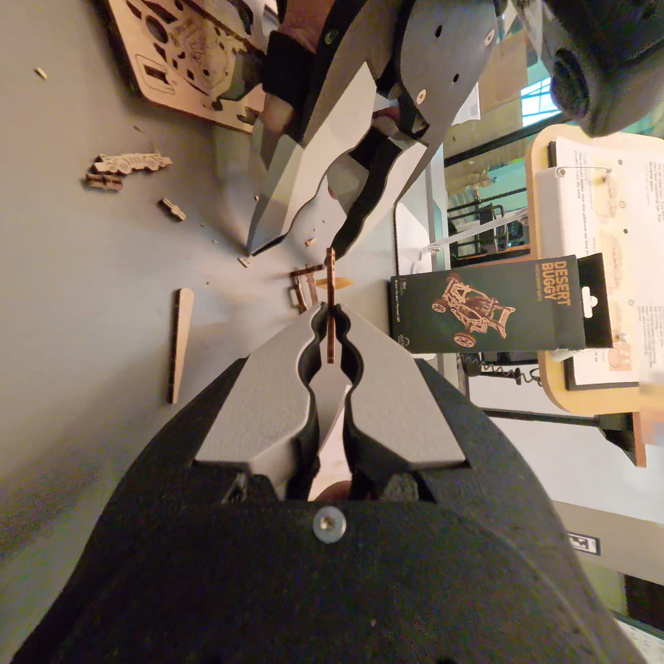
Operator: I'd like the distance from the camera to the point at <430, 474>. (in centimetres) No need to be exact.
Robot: 6
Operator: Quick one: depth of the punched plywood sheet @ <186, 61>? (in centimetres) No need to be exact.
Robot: 14
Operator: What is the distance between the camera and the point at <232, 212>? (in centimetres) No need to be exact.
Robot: 16
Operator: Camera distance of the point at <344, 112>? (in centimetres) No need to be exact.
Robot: 12
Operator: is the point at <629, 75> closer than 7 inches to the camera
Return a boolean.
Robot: True
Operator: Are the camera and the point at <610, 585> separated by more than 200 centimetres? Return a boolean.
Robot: True
